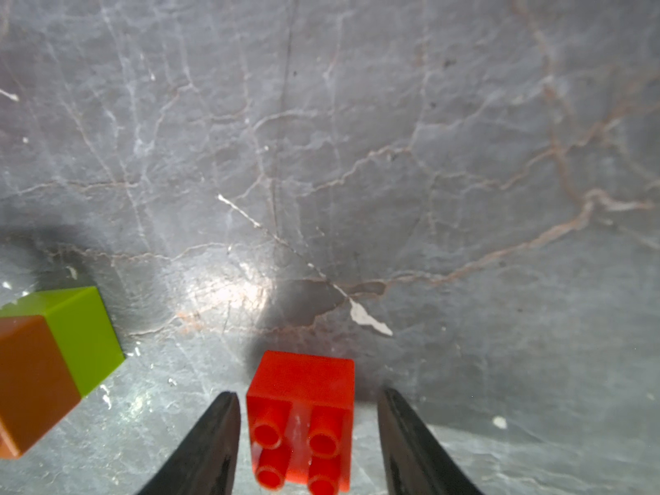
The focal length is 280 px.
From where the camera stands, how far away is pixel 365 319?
0.295 ft

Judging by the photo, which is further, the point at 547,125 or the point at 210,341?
the point at 210,341

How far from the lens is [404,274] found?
0.08m

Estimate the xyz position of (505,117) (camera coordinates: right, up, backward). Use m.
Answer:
(0.042, 0.029, -0.070)

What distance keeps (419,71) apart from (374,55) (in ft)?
0.04

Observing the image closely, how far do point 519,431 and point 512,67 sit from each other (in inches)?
3.98

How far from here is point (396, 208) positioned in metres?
0.08

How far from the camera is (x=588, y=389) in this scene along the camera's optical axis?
0.09m

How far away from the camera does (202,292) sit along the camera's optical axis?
0.09m

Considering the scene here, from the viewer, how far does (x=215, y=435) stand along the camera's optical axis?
0.07 meters

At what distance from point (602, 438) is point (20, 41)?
209 millimetres

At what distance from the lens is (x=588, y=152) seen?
7.1 centimetres

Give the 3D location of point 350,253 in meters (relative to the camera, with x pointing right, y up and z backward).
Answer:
(0.006, -0.002, -0.084)

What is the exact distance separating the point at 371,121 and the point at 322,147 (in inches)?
0.56

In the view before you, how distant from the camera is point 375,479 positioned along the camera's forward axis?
110 mm

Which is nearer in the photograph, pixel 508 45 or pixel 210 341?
pixel 508 45

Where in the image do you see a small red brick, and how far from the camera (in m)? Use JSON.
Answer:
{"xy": [302, 406], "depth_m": 0.082}

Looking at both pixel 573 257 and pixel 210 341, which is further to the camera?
pixel 210 341
